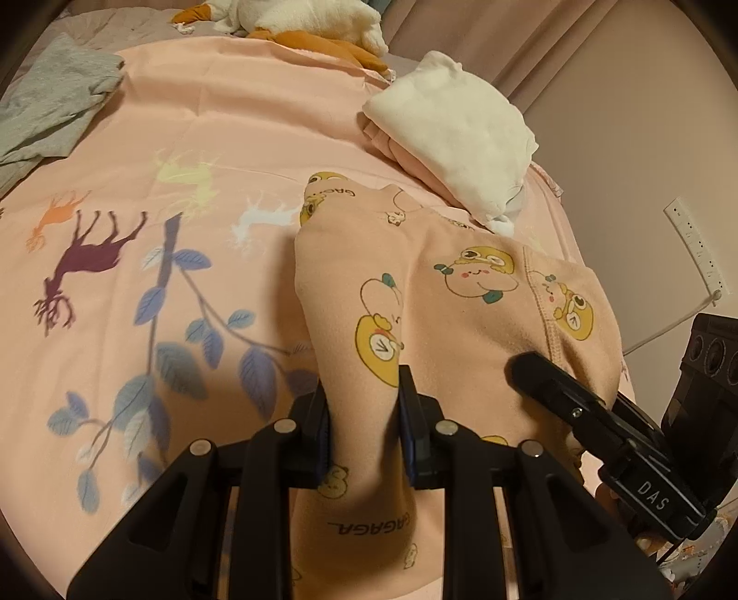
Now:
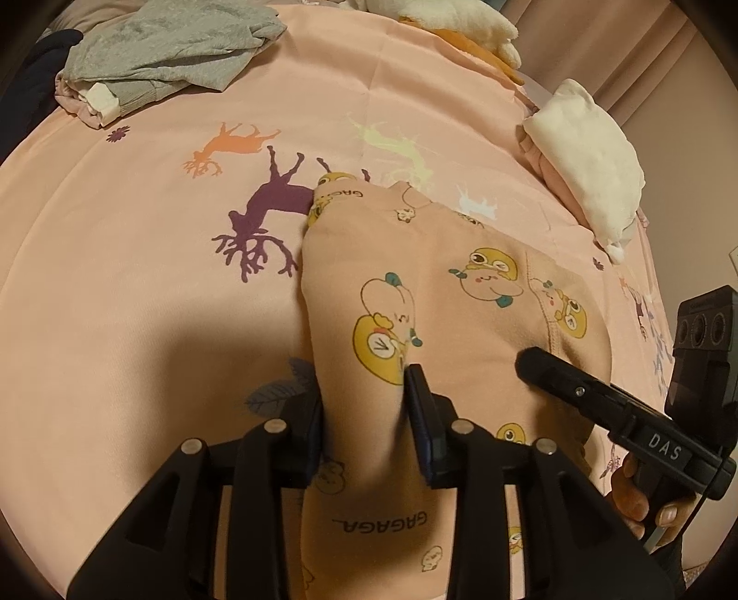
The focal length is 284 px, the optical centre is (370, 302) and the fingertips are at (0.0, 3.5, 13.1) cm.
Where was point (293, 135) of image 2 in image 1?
[98, 192]
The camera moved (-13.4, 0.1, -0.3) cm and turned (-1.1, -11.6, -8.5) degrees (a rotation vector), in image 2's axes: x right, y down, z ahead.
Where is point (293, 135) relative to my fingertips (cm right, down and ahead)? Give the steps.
In image 1: (98, 192)
Lens distortion: too large to triangulate
Depth: about 20.0 cm
Right of the camera: about -6.4 cm
Down from the camera: about -13.8 cm
Offset = (right, down, depth) - fingertips = (-6.4, -13.8, 20.0) - (0.0, 3.5, 13.1) = (-6.4, -17.3, 6.9) cm
Is that point where the fingertips would close? no
